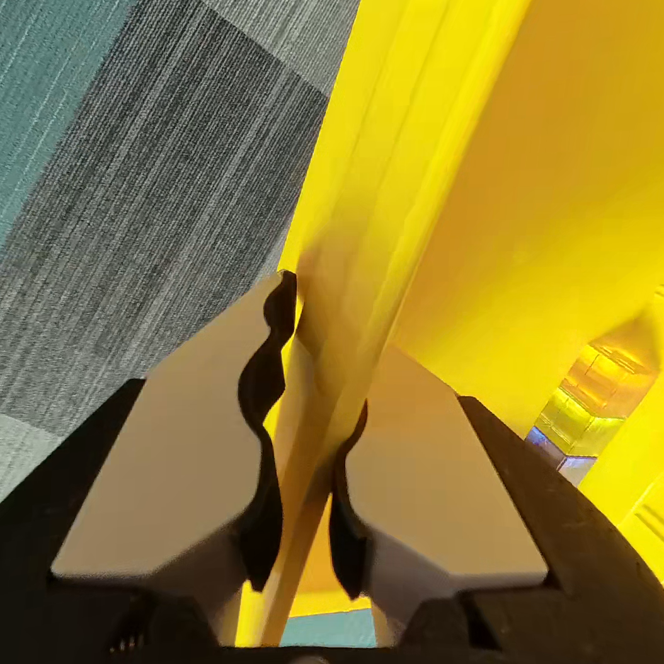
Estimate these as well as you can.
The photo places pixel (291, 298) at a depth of 4.8 inches.
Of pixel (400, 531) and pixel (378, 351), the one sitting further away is pixel (378, 351).
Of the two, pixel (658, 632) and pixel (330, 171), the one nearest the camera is pixel (658, 632).
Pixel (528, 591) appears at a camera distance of 2.5 inches.
